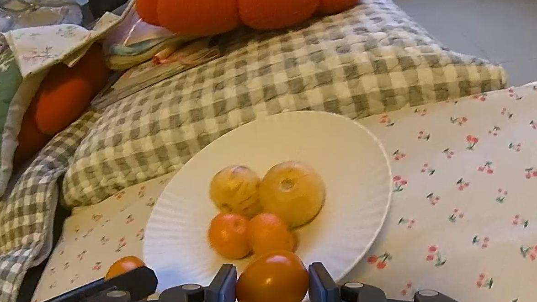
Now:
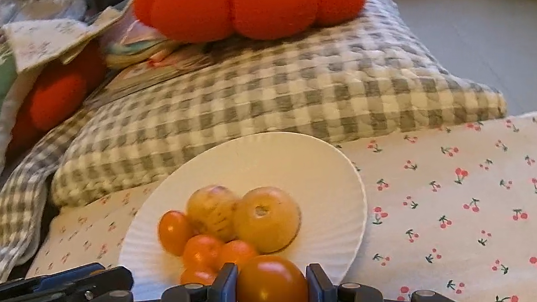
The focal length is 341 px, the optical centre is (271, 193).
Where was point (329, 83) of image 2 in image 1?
[338, 64]
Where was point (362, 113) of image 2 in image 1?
[372, 90]
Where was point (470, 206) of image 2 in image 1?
[484, 169]
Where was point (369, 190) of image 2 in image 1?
[386, 161]
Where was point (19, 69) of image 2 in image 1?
[24, 73]
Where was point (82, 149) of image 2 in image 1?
[93, 146]
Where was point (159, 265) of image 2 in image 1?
[185, 246]
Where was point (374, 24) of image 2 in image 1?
[373, 9]
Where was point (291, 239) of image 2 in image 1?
[318, 210]
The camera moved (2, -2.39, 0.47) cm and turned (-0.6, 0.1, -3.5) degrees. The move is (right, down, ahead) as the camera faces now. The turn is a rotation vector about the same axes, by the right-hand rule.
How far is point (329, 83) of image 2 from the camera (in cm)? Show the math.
In image 1: (338, 64)
Lens distortion: too large to triangulate
Depth ≈ 33.9 cm
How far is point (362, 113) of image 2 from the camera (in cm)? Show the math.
In image 1: (372, 90)
Lens distortion: too large to triangulate
Depth ≈ 33.0 cm
